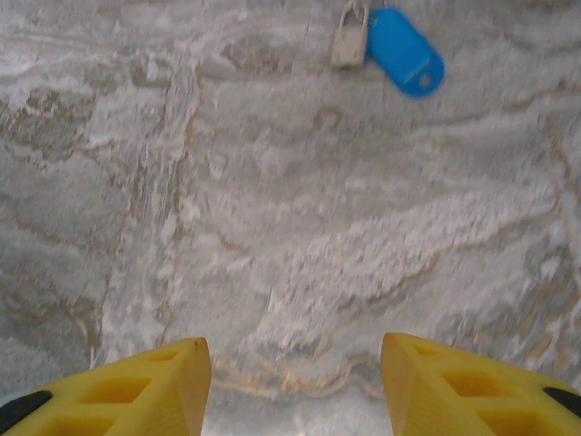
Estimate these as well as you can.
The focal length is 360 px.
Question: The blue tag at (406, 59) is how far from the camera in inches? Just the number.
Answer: 6.4

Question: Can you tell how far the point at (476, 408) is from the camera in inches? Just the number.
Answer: 2.3

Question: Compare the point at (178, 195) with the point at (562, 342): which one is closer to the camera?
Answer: point at (562, 342)

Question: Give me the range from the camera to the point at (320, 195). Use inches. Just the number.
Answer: 6.9

